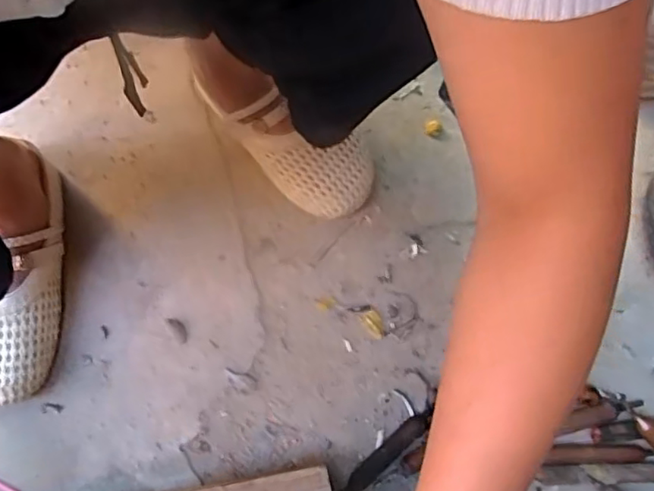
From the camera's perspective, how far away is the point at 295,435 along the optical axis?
0.562 m

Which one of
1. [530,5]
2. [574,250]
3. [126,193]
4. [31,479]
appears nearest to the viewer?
[530,5]

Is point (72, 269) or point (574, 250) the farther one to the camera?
point (72, 269)

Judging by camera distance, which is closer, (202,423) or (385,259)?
(202,423)

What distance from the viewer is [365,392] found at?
58.2 cm

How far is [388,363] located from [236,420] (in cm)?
16.1

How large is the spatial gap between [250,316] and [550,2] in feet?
1.434

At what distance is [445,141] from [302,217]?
178 millimetres

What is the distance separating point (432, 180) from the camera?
0.657 metres

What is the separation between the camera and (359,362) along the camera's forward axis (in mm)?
591

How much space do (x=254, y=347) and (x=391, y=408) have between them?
148 millimetres

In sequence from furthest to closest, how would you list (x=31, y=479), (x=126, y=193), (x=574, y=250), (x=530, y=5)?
(x=126, y=193), (x=31, y=479), (x=574, y=250), (x=530, y=5)

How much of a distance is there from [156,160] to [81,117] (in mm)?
89

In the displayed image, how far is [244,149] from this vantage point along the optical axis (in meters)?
0.640

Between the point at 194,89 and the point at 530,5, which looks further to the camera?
the point at 194,89

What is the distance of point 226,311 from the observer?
586 mm

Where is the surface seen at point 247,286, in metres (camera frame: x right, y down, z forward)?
(-0.080, 0.042, 0.598)

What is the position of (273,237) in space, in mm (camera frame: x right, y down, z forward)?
(-56, -8, 622)

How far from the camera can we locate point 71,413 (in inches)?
21.50

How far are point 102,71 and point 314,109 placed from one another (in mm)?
338

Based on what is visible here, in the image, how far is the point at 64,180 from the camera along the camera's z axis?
24.08 inches

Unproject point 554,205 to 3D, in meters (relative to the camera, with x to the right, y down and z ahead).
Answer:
(0.097, -0.017, 0.258)

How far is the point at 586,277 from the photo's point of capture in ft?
0.881
